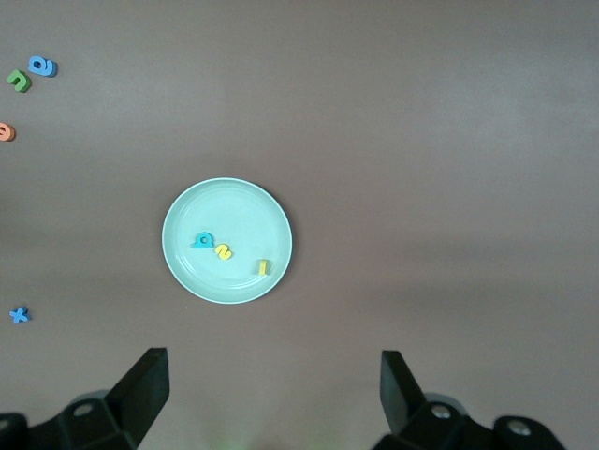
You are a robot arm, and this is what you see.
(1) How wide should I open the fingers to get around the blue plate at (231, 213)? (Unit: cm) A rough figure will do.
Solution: 20 centimeters
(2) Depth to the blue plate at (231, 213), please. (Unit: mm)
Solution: 563 millimeters
